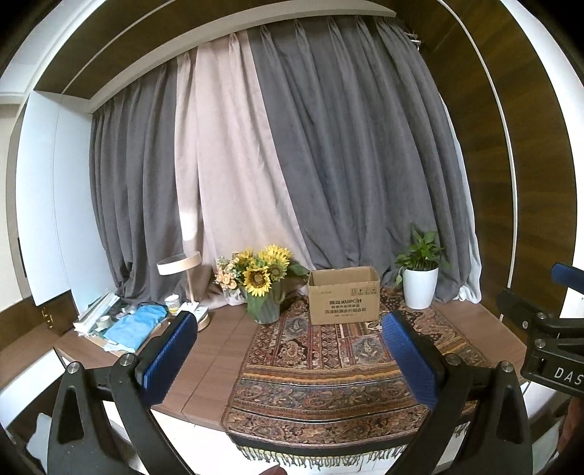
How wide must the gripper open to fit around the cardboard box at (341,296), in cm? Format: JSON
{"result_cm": 22.5}
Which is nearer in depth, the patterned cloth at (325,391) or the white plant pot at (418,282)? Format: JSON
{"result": "patterned cloth"}
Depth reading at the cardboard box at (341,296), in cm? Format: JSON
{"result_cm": 67.8}
